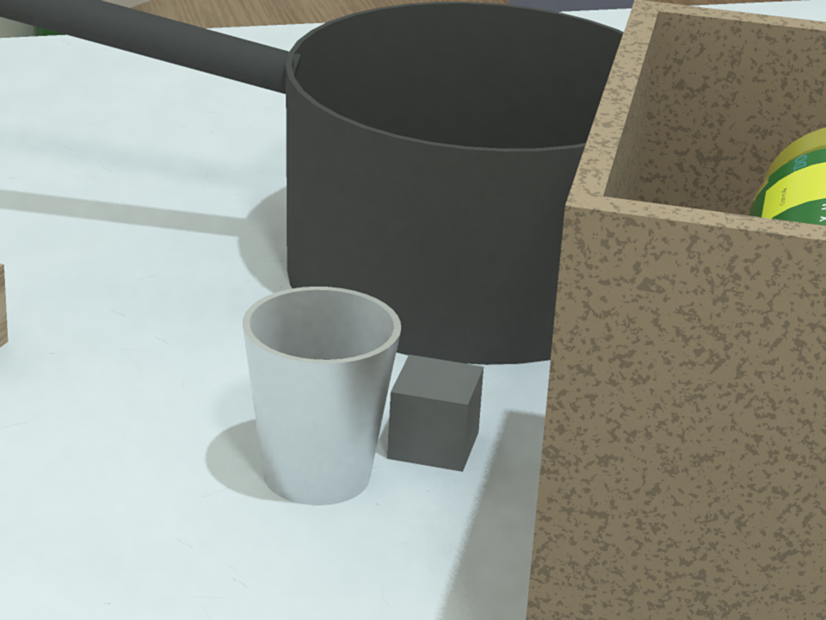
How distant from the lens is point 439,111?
3.697ft

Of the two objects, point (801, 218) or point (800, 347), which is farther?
point (801, 218)

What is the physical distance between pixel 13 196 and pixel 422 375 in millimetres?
329

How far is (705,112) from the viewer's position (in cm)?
81.1

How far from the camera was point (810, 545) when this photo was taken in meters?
0.672

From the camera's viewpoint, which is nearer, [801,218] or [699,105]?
[801,218]

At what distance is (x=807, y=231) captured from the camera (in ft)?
2.054

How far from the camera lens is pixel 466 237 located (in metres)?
0.951

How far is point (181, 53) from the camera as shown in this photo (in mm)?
1019

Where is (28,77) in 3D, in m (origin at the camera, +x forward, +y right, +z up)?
(1.276, -0.243, 0.147)

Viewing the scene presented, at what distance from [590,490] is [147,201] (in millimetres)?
508

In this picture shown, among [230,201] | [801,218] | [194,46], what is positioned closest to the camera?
[801,218]

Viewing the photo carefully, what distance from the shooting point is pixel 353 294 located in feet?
2.887

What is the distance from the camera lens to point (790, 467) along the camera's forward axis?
0.660 m

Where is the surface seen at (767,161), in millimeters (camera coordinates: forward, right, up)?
(815, 143, 60)

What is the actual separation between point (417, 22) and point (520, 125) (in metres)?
0.084

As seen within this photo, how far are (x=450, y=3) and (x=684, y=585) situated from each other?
492mm

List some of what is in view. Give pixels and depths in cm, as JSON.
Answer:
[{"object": "cube", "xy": [434, 412], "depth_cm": 88.9}, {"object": "pot", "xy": [402, 195], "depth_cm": 94.9}]
